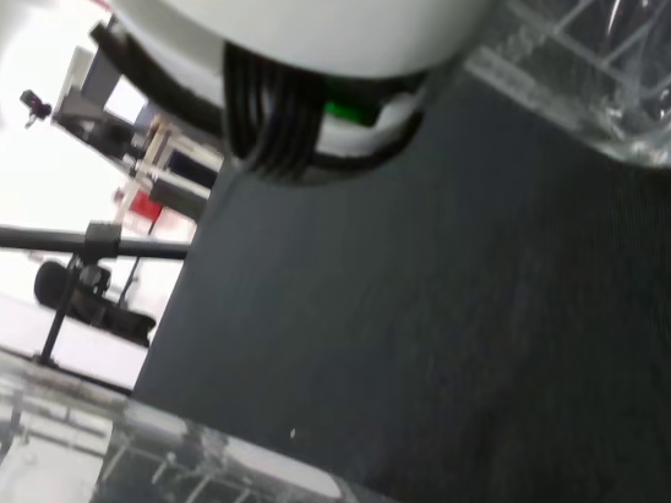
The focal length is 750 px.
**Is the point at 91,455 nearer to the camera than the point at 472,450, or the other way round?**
The point at 91,455.

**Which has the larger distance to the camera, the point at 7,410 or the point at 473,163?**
The point at 473,163.

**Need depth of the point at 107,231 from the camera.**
729 mm.

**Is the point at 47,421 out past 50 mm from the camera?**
Yes.

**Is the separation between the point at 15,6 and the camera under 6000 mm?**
Yes.

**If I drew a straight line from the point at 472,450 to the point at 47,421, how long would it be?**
74 mm.

